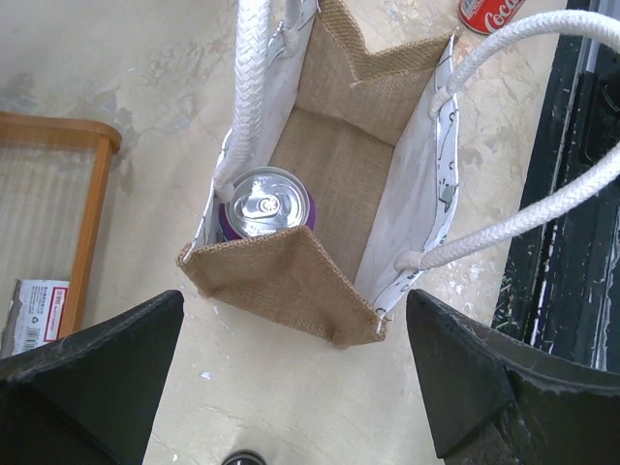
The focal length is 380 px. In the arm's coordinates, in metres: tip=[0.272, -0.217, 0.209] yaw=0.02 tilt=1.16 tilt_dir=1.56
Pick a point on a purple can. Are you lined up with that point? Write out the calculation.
Purple can: pixel (272, 202)
Spot straight below the gripper: (287, 335)
Error right in the image ≈ -0.013 m
Error up in the image ≈ 0.074 m
Image right, in the arm's axes = (cos(yaw), sin(yaw)) = (cos(0.02), sin(0.02)) = (1.000, 0.020)
Image up, in the arm's axes = (-sin(yaw), cos(yaw)) = (-0.020, 1.000)
Move = error right × image right + error up × image up = -0.013 × (1.000, 0.020) + 0.074 × (-0.020, 1.000) = (-0.014, 0.074) m
Goal = tip + move = (0.272, -0.217) + (-0.014, 0.074) = (0.258, -0.143) m
Distance to move = √((-0.014)² + 0.074²) = 0.075 m
Lined up (within 0.02 m)? 0.075 ≥ 0.02, so no
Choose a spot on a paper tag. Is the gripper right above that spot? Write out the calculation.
Paper tag: pixel (42, 297)
Spot straight below the gripper: (287, 335)
Error right in the image ≈ -0.197 m
Error up in the image ≈ 0.025 m
Image right, in the arm's axes = (cos(yaw), sin(yaw)) = (cos(0.02), sin(0.02)) = (1.000, 0.020)
Image up, in the arm's axes = (-sin(yaw), cos(yaw)) = (-0.020, 1.000)
Move = error right × image right + error up × image up = -0.197 × (1.000, 0.020) + 0.025 × (-0.020, 1.000) = (-0.198, 0.021) m
Goal = tip + move = (0.272, -0.217) + (-0.198, 0.021) = (0.074, -0.196) m
Distance to move = √((-0.198)² + 0.021²) = 0.199 m
Lined up (within 0.02 m)? 0.199 ≥ 0.02, so no
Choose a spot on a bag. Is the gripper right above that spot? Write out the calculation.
Bag: pixel (332, 111)
Spot straight below the gripper: (287, 335)
Error right in the image ≈ 0.036 m
Error up in the image ≈ 0.191 m
Image right, in the arm's axes = (cos(yaw), sin(yaw)) = (cos(0.02), sin(0.02)) = (1.000, 0.020)
Image up, in the arm's axes = (-sin(yaw), cos(yaw)) = (-0.020, 1.000)
Move = error right × image right + error up × image up = 0.036 × (1.000, 0.020) + 0.191 × (-0.020, 1.000) = (0.032, 0.192) m
Goal = tip + move = (0.272, -0.217) + (0.032, 0.192) = (0.304, -0.025) m
Distance to move = √(0.032² + 0.192²) = 0.195 m
Lined up (within 0.02 m)? 0.195 ≥ 0.02, so no
